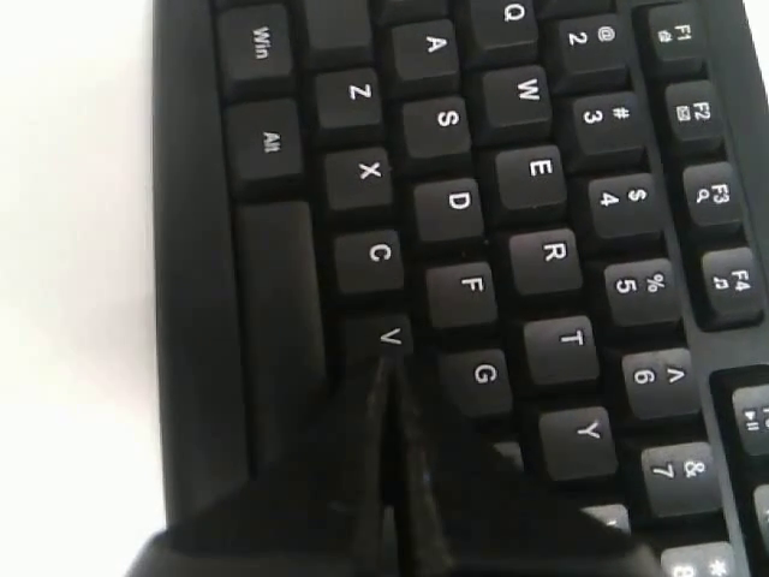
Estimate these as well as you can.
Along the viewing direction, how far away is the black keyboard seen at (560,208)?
I'd say 5.1 inches.
